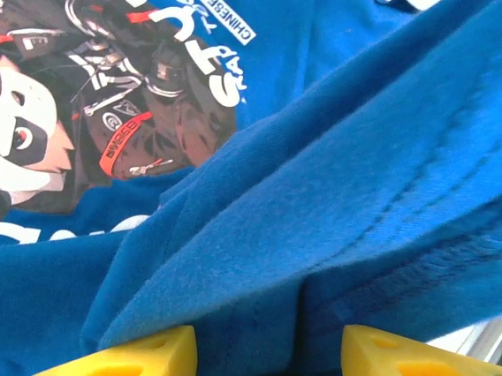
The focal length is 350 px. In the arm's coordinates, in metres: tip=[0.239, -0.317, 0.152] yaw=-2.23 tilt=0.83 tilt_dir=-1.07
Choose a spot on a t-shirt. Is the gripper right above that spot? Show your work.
T-shirt: pixel (384, 202)
Going straight down, the gripper lands at: (262, 343)
Gap right in the image: about 0.001 m
Gap up in the image: about 0.025 m
Image right, in the arm's axes = (cos(yaw), sin(yaw)) = (cos(-2.23), sin(-2.23)) = (-0.612, -0.790)
Image up, in the arm's axes = (-sin(yaw), cos(yaw)) = (0.790, -0.612)
Move = gap right * image right + gap up * image up = 0.001 * (-0.612, -0.790) + 0.025 * (0.790, -0.612) = (0.019, -0.016) m
Goal = tip + move = (0.239, -0.317) + (0.019, -0.016) = (0.258, -0.333) m
Distance to move = sqrt(0.019^2 + (-0.016)^2) = 0.025 m
Lined up (within 0.02 m)? 0.025 >= 0.02, so no
